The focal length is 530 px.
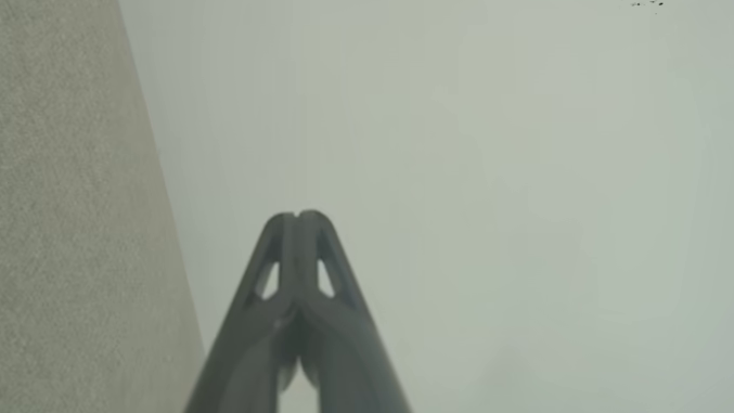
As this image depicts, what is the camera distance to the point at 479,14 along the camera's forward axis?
0.59m

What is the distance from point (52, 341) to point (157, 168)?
0.22 metres

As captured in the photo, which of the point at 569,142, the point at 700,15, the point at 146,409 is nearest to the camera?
the point at 146,409

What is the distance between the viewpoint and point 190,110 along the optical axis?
63.4 cm

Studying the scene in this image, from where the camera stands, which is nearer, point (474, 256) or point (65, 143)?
point (65, 143)

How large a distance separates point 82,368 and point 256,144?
42.7 centimetres

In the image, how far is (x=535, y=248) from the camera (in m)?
0.81

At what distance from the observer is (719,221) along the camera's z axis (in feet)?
2.57

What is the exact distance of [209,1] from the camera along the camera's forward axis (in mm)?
559

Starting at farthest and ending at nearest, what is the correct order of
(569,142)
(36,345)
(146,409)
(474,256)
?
(474,256), (569,142), (146,409), (36,345)

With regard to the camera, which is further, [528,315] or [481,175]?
[528,315]

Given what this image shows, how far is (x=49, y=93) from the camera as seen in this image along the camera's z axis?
249 mm

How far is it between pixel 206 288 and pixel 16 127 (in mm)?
629

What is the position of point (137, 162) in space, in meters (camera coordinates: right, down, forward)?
(-0.172, -0.034, 0.382)

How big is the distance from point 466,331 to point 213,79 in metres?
0.58

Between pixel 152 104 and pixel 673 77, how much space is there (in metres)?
0.62

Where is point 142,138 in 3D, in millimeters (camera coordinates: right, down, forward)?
(-176, -54, 401)

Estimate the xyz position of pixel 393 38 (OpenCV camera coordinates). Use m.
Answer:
(0.028, -0.192, 0.603)

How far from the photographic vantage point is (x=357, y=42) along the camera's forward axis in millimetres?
602

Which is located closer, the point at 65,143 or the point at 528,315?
the point at 65,143

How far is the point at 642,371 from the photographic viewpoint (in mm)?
976

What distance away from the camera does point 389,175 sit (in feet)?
2.35

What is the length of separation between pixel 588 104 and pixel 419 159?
21.4cm
